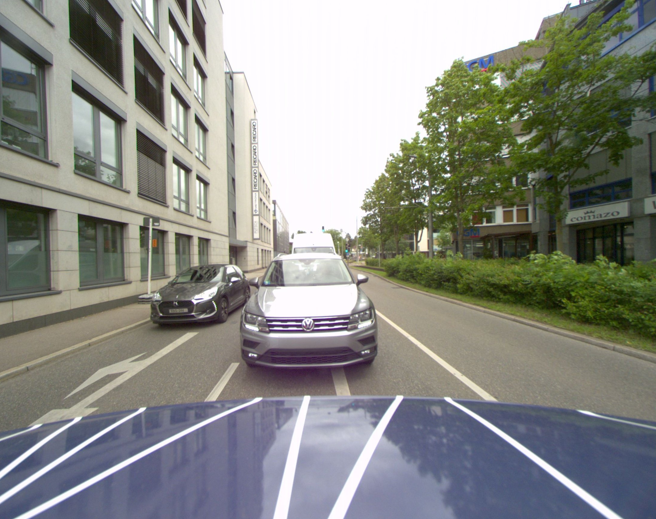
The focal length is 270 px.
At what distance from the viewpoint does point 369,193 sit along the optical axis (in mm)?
42429

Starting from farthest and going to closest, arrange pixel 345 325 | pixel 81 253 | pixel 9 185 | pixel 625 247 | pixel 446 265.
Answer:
pixel 625 247 > pixel 446 265 > pixel 81 253 > pixel 9 185 > pixel 345 325

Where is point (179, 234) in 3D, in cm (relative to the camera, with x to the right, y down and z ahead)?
(-716, -118, 1262)

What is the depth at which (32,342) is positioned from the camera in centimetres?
522

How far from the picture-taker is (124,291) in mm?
8611

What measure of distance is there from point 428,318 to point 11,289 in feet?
32.4

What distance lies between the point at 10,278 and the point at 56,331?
4.91 feet

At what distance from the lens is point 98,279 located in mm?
7718

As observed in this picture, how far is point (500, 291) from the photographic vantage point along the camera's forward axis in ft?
27.8

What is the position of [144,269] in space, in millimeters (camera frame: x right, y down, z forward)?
(-7114, 385, 10042)

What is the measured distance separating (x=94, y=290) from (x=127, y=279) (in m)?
1.36

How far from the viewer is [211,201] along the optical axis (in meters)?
17.0

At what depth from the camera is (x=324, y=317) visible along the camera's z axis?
132 inches

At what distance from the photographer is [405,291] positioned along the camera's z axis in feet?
46.0

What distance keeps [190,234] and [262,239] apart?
22381 mm

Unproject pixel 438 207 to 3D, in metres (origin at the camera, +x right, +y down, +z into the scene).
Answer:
(9.55, -4.62, 24.98)

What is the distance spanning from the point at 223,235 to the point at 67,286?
1293 centimetres

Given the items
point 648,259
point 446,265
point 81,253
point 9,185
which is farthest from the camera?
point 648,259

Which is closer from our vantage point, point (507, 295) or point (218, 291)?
point (218, 291)

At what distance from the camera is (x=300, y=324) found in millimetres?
3230

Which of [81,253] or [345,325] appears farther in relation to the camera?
[81,253]

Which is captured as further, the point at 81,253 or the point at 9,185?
the point at 81,253

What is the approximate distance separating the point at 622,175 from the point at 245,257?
2665cm
